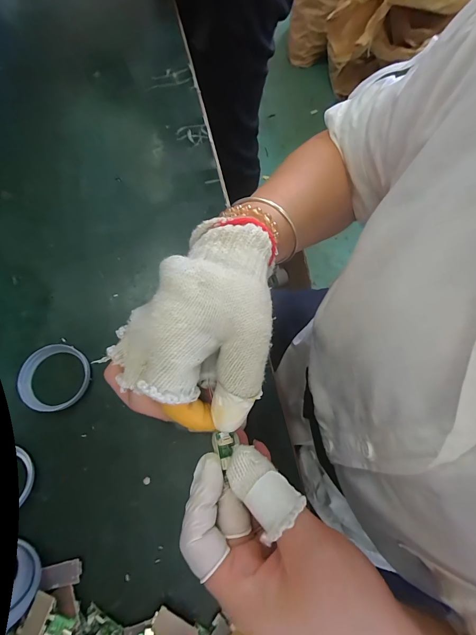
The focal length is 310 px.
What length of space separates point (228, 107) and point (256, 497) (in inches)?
28.15

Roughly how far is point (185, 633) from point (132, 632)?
3.8 centimetres

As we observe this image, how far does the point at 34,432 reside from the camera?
26.9cm

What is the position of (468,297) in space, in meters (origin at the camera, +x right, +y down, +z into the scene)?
(0.106, -0.009, 0.144)

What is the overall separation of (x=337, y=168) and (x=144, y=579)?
0.368 meters

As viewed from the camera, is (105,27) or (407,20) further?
(407,20)

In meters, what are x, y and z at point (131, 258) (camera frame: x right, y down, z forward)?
(-0.112, -0.062, 0.331)

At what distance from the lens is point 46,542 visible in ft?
0.796

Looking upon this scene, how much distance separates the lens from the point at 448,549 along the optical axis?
156 mm

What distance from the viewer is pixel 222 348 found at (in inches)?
7.39

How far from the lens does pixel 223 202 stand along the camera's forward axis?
353 millimetres

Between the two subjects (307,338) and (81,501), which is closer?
(81,501)

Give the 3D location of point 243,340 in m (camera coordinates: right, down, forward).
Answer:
(0.003, 0.013, 0.182)

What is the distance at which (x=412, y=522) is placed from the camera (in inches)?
7.22

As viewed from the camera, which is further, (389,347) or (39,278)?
(39,278)

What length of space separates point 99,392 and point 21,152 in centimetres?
32.9

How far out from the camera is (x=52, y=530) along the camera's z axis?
24.6cm

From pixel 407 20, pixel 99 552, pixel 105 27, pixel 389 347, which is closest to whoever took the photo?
pixel 389 347

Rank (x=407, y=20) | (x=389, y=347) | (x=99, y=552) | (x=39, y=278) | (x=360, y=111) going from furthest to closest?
(x=407, y=20)
(x=39, y=278)
(x=360, y=111)
(x=99, y=552)
(x=389, y=347)

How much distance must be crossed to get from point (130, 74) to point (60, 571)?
22.41 inches

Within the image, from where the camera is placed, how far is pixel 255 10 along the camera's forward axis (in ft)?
1.726

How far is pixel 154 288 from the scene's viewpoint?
0.315 m

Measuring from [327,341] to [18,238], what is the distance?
34.5 cm
